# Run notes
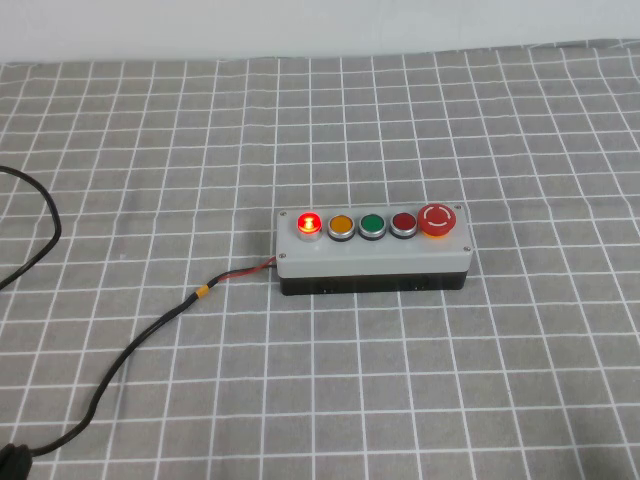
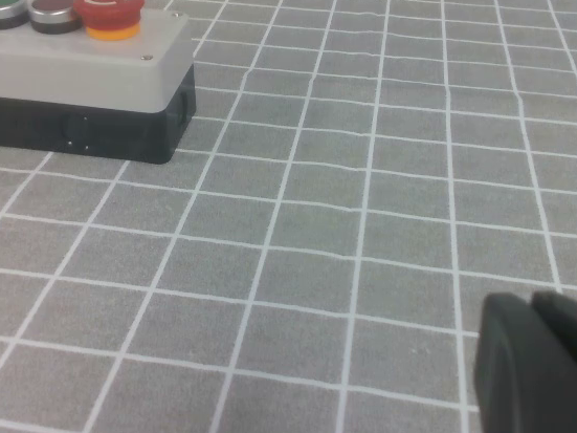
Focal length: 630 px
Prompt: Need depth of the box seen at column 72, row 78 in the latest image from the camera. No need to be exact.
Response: approx. 353 mm

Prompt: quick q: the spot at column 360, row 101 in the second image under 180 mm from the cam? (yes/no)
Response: no

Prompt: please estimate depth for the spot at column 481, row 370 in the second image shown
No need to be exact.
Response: approx. 116 mm

